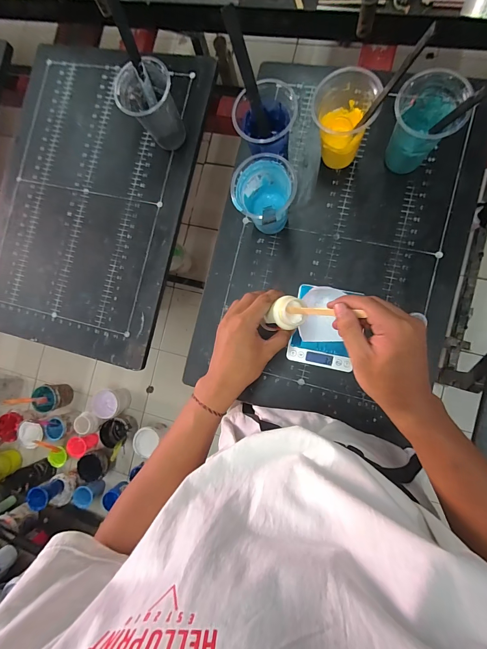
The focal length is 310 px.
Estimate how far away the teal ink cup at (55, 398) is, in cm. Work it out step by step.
Edge pixels: (31, 404), (73, 390)
Actual size ≈ 20.8 cm
Size in the image = √((73 − 31)² + (404 − 390)²) = 44 px
Distance = focal length × actual size / size in the image = 310 × 20.8 / 44 = 146.5 cm
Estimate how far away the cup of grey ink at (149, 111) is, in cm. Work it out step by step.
Edge pixels: (143, 56), (167, 150)
Actual size ≈ 16.5 cm
Size in the image = √((167 − 143)² + (150 − 56)²) = 97 px
Distance = focal length × actual size / size in the image = 310 × 16.5 / 97 = 52.7 cm
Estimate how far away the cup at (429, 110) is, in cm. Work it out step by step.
Edge pixels: (384, 163), (471, 84)
Actual size ≈ 16.8 cm
Size in the image = √((471 − 384)² + (163 − 84)²) = 118 px
Distance = focal length × actual size / size in the image = 310 × 16.8 / 118 = 44.1 cm
